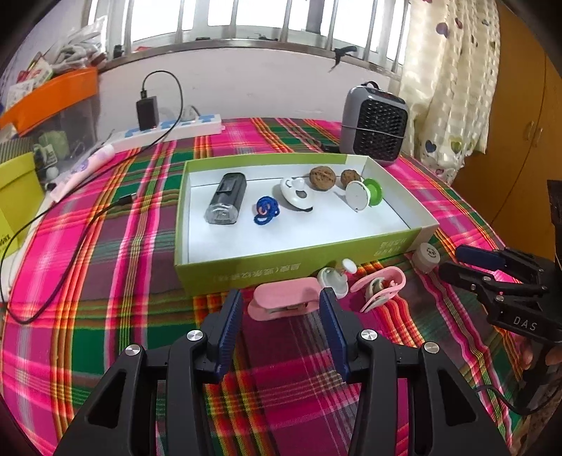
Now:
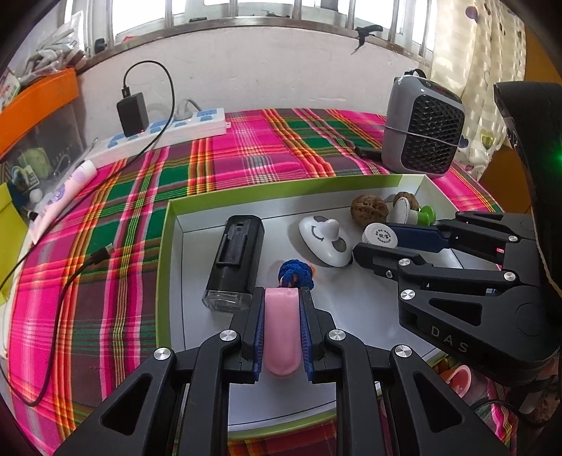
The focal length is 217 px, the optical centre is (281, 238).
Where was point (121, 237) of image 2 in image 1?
[142, 191]
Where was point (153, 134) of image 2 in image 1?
[164, 130]
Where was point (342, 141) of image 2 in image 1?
[312, 140]
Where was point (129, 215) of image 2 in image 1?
[148, 180]
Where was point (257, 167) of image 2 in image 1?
[244, 153]
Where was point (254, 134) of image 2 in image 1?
[243, 134]
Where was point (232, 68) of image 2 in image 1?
[227, 82]
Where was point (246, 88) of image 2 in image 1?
[238, 100]
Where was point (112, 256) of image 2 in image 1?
[135, 202]
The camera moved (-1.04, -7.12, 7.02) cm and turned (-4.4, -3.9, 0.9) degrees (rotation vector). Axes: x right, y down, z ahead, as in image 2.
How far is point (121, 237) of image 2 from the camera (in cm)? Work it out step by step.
In image 1: (142, 191)
Lens distortion: too large to triangulate
Estimated depth ≈ 15.7 cm
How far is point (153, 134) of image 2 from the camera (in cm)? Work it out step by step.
In image 1: (164, 130)
Lens distortion: too large to triangulate
Estimated depth ≈ 25.2 cm
